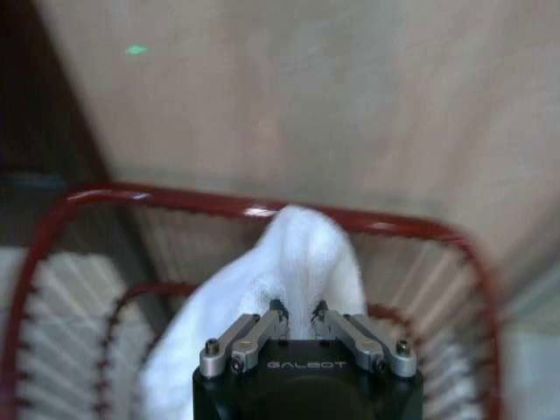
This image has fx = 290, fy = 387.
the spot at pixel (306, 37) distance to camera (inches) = 9
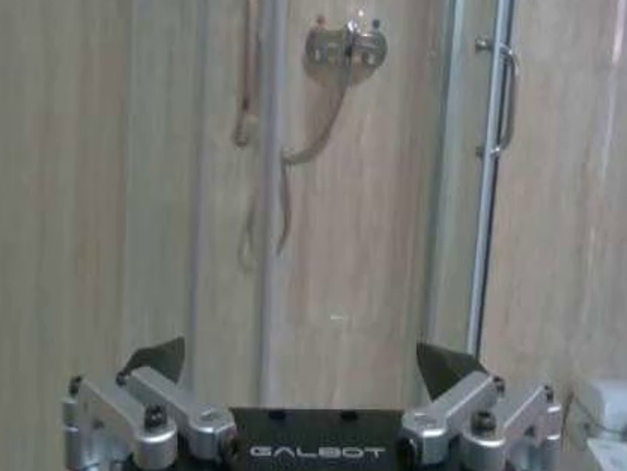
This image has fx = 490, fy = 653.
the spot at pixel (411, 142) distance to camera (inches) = 50
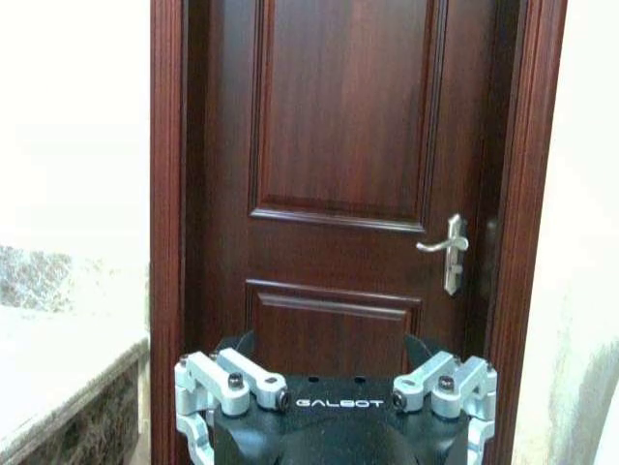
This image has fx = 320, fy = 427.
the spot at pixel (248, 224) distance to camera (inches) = 30
